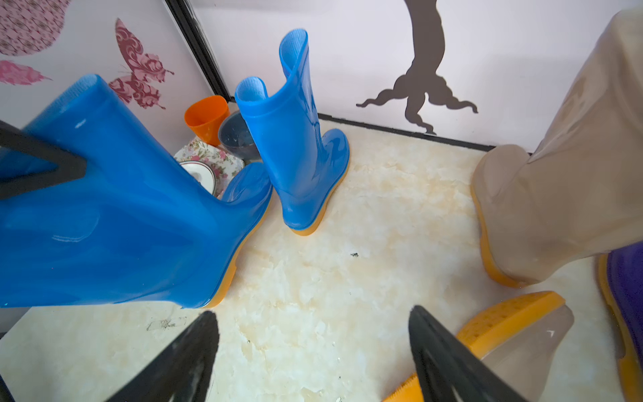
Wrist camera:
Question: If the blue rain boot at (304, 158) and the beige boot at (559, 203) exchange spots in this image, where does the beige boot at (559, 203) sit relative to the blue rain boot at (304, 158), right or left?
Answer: Left

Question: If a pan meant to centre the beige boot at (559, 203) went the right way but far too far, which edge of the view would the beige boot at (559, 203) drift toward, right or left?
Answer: Left

